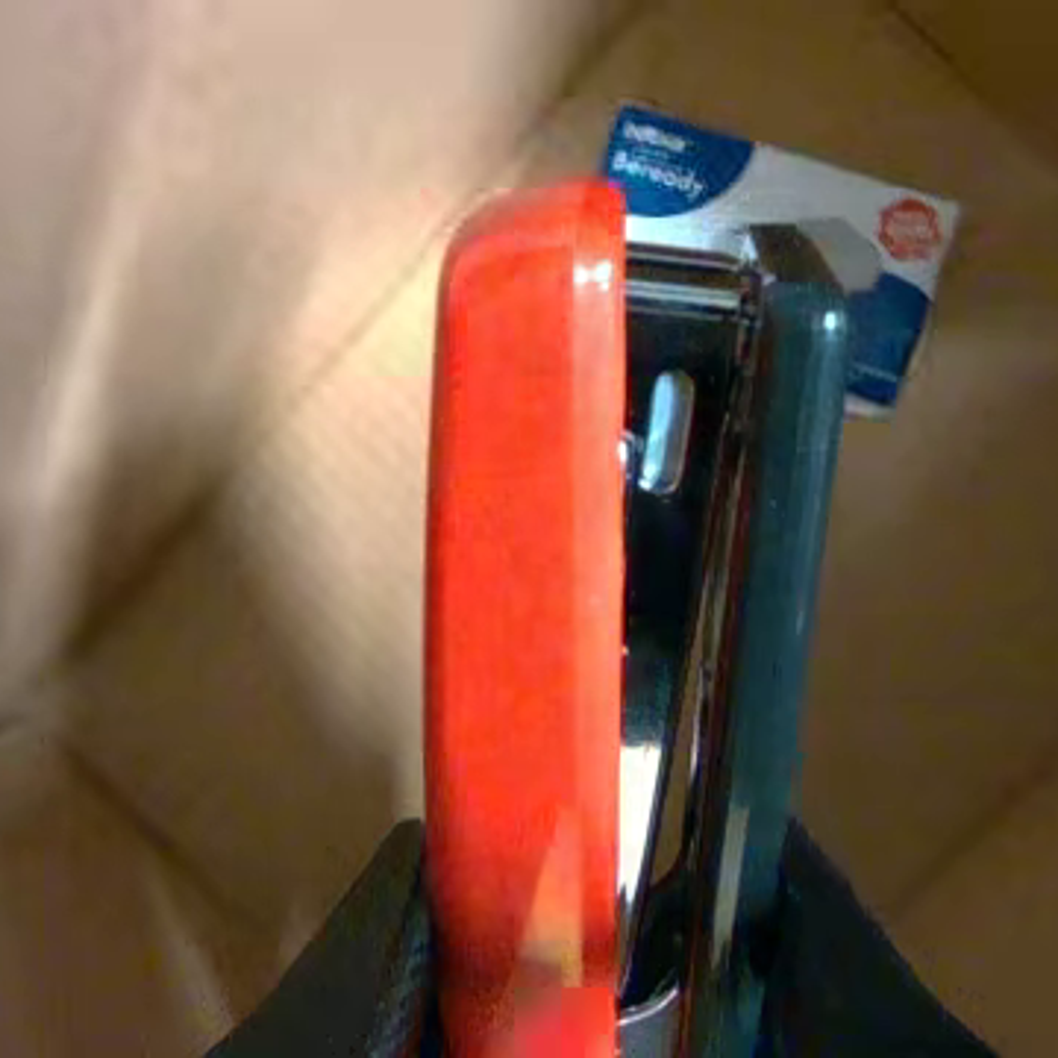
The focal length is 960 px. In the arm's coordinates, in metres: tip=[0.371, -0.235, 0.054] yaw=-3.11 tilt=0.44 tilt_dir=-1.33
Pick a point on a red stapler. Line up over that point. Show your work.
Red stapler: at (536, 615)
Going straight down, the gripper lands at: (602, 869)
Gap right in the picture ≈ -0.001 m
Gap up in the picture ≈ 0.029 m
Picture right, in the arm's axes = (cos(yaw), sin(yaw)) = (cos(-3.11), sin(-3.11)) = (-1.000, -0.032)
Picture up, in the arm's axes = (-sin(yaw), cos(yaw)) = (0.032, -1.000)
Move = gap right × picture right + gap up × picture up = -0.001 × (-1.000, -0.032) + 0.029 × (0.032, -1.000) = (0.002, -0.029) m
Goal = tip + move = (0.371, -0.235) + (0.002, -0.029) = (0.373, -0.264) m
Length of the move = √(0.002² + (-0.029)²) = 0.029 m
Lined up before the move (within 0.02 m)? 0.029 ≥ 0.02, so no
